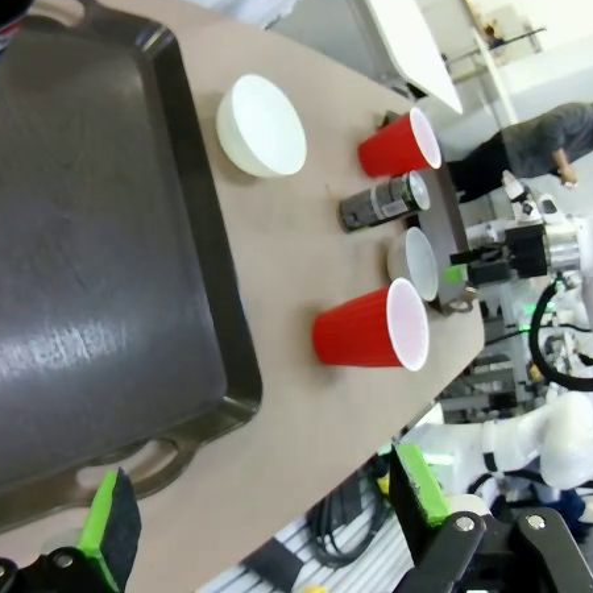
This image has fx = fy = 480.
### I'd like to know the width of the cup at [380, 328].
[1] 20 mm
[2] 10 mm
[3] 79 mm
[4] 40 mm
[3] 79 mm

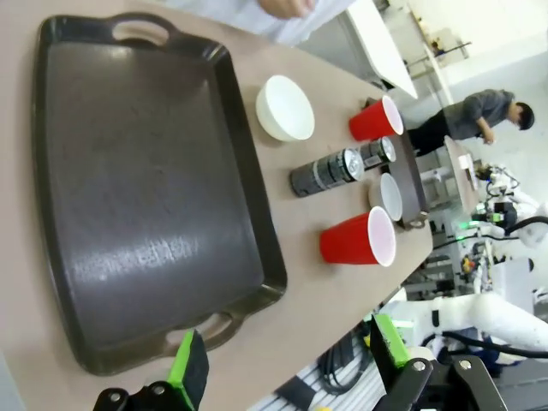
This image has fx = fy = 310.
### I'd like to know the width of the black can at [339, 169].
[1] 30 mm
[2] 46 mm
[2] 46 mm

